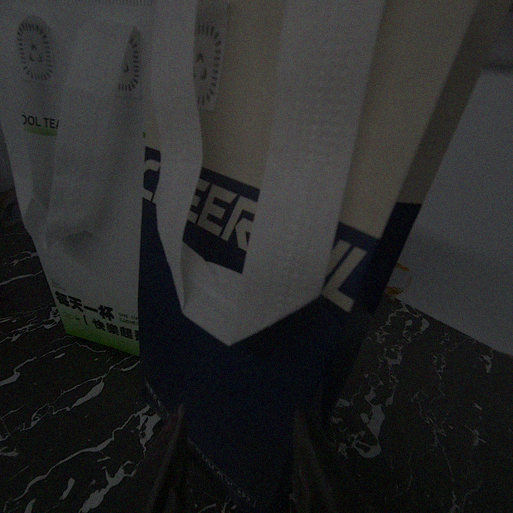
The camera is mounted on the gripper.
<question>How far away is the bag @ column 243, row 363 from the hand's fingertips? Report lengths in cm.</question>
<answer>About 3.3 cm.</answer>
